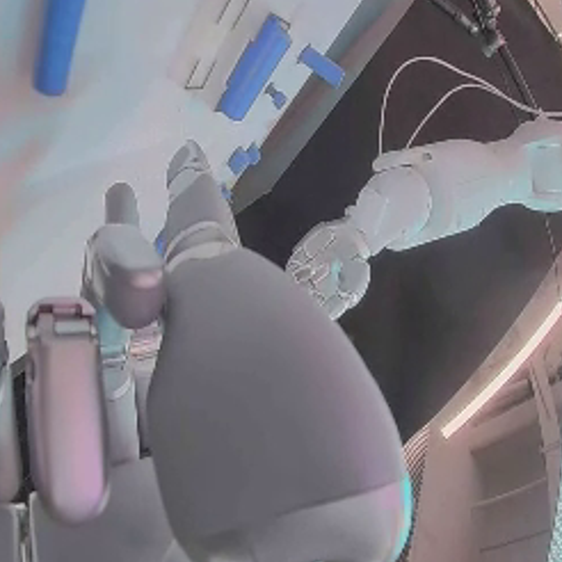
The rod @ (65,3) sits 62 millimetres from the camera.
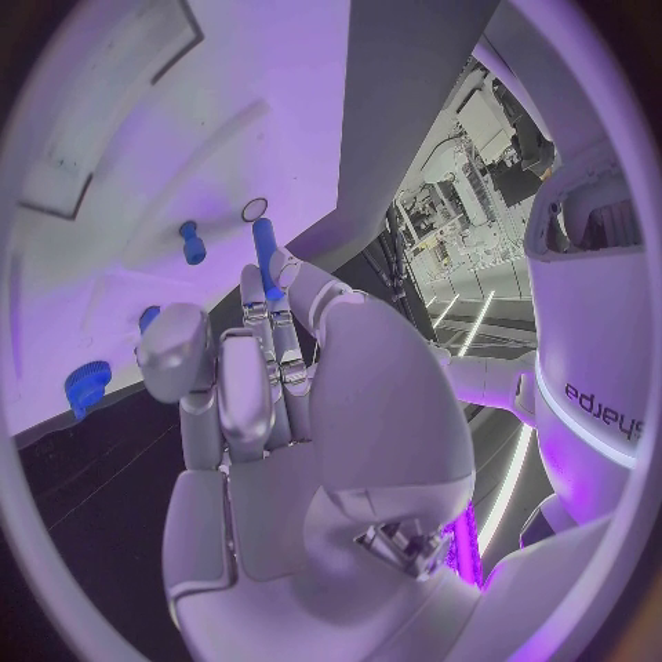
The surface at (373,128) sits 120 millimetres from the camera.
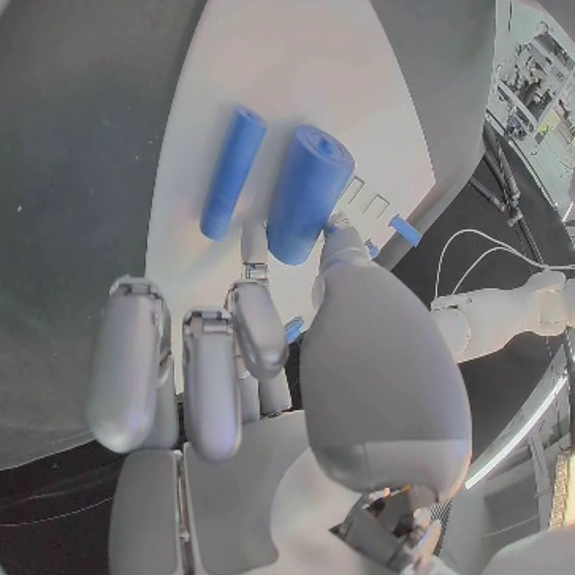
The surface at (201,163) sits 86 millimetres from the camera.
